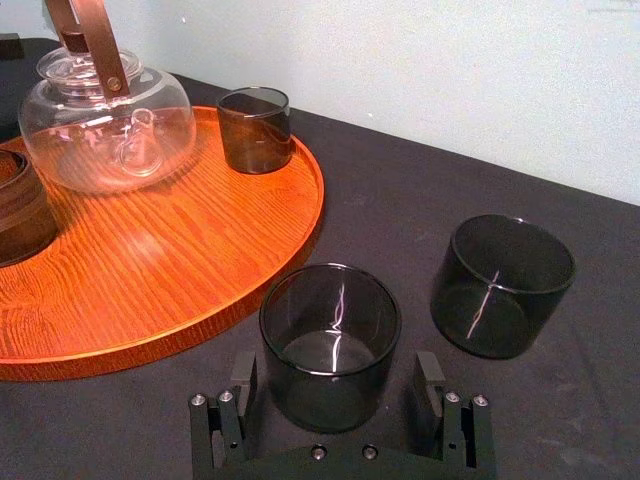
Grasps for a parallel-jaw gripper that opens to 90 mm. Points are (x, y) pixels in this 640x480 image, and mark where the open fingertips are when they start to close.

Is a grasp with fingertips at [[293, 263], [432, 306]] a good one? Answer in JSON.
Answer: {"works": false, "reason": "slips"}

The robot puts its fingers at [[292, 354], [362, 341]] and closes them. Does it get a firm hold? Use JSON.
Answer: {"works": false, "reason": "too_narrow"}

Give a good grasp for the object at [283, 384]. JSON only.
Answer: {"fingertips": [[244, 342], [412, 353]]}

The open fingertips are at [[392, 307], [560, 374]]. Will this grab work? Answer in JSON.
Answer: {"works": false, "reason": "slips"}

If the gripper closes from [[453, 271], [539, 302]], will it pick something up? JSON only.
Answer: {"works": false, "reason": "too_narrow"}

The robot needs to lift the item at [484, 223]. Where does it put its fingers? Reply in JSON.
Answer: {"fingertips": [[427, 255], [574, 317]]}

